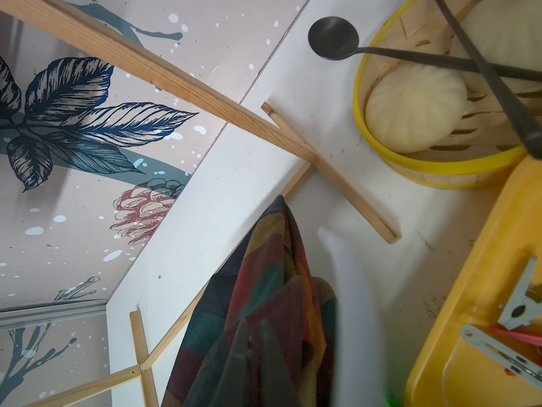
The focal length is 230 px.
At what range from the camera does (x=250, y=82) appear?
0.470 m

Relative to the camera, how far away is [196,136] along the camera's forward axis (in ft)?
1.674

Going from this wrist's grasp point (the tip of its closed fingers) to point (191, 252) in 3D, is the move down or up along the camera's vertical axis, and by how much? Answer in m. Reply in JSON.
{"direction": "down", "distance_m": 0.049}

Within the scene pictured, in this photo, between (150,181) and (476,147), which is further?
(150,181)

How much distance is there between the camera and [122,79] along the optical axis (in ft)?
1.237

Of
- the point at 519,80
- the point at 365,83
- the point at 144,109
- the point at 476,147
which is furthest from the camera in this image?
the point at 144,109

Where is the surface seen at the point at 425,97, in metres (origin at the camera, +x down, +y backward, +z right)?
(-0.081, -0.196, 0.125)

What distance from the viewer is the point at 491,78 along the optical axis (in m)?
0.175

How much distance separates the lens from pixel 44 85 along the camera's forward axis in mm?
332

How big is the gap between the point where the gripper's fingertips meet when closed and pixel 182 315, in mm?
437

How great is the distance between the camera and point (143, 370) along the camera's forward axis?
51.0 centimetres

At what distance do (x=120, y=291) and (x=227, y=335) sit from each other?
0.786 meters

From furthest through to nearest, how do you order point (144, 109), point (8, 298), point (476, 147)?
1. point (8, 298)
2. point (144, 109)
3. point (476, 147)

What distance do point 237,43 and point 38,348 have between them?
0.955 metres

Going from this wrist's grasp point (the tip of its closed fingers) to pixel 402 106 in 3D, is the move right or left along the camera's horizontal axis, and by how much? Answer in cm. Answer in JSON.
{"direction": "right", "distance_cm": 11.8}

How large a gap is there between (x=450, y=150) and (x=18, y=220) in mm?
761

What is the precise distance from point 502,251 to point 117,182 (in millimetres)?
635

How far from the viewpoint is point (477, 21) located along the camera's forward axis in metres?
0.185

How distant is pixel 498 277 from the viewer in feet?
0.674

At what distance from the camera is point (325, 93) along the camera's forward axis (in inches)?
13.22

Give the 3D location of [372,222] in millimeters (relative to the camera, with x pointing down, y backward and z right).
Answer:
(19, -251, 106)

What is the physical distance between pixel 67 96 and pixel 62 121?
4.8cm

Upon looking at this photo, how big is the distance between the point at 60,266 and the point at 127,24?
2.048 feet

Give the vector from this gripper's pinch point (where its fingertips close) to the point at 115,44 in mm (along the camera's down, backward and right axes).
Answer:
(-132, -23, -79)

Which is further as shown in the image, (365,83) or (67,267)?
(67,267)

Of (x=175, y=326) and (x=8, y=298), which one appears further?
(x=8, y=298)

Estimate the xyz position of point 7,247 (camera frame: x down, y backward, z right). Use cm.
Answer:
(9.6, -48.6, -62.0)
